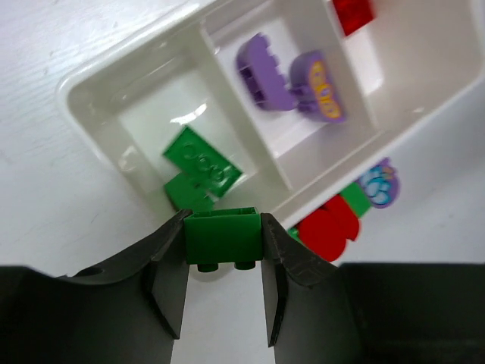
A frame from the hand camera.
Q1. In pixel coordinates where y counts downward from the top row, which of the green brick near (352, 193) or the purple brick near (314, 90) has the smaller y value?
A1. the purple brick

Q2. If you counted objects on each side of the photo's vertical midline, which side's count, right or left, would include the green brick near (352, 193)?
A2. right

Q3. If the gripper's lateral error is its position minus the green brick near (352, 193)'s, with rightward positive in the camera view, is that error negative or positive?
A3. negative

